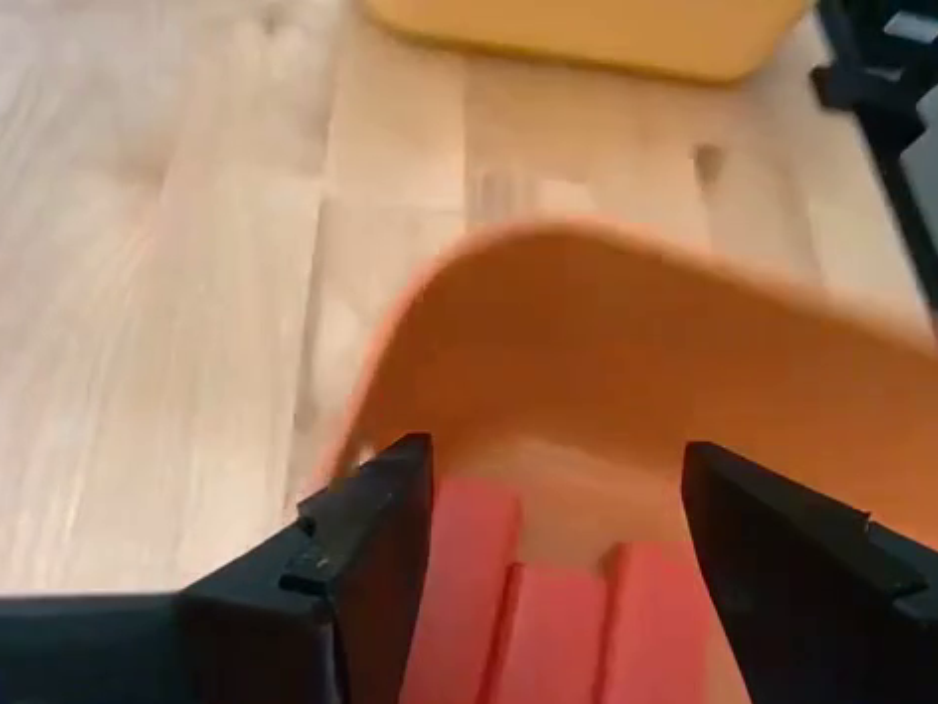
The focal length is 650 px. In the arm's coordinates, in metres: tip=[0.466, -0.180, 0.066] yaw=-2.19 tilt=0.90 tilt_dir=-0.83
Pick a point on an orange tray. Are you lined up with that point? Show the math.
Orange tray: pixel (579, 349)
Where the gripper would land if it went straight down: (495, 551)
Gap right in the image ~ 0.015 m
Gap up in the image ~ 0.045 m
Image right, in the arm's axes = (cos(yaw), sin(yaw)) = (cos(-2.19), sin(-2.19)) = (-0.580, -0.814)
Image up, in the arm's axes = (-sin(yaw), cos(yaw)) = (0.814, -0.580)
Move = gap right * image right + gap up * image up = 0.015 * (-0.580, -0.814) + 0.045 * (0.814, -0.580) = (0.028, -0.038) m
New position = tip + move = (0.466, -0.180) + (0.028, -0.038) = (0.494, -0.218) m
Distance to move = sqrt(0.028**2 + (-0.038)**2) = 0.047 m
Lined up (within 0.02 m)? 0.047 >= 0.02, so no
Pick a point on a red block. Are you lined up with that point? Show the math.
Red block: pixel (545, 675)
Where the gripper would land if it went straight down: (495, 551)
Gap right in the image ~ 0.012 m
Gap up in the image ~ -0.026 m
Image right, in the arm's axes = (cos(yaw), sin(yaw)) = (cos(-2.19), sin(-2.19)) = (-0.580, -0.814)
Image up, in the arm's axes = (-sin(yaw), cos(yaw)) = (0.814, -0.580)
Move = gap right * image right + gap up * image up = 0.012 * (-0.580, -0.814) + (-0.026) * (0.814, -0.580) = (-0.028, 0.005) m
New position = tip + move = (0.466, -0.180) + (-0.028, 0.005) = (0.438, -0.175) m
Distance to move = sqrt((-0.028)**2 + 0.005**2) = 0.028 m
Lined up (within 0.02 m)? 0.028 >= 0.02, so no
